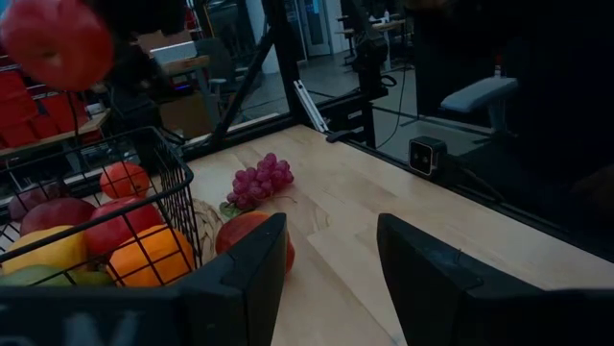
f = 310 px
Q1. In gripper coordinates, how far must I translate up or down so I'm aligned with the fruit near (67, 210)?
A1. down: 0.123 meters

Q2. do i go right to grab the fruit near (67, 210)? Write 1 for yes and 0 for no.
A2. 0

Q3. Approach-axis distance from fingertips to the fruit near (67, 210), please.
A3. 0.261 meters

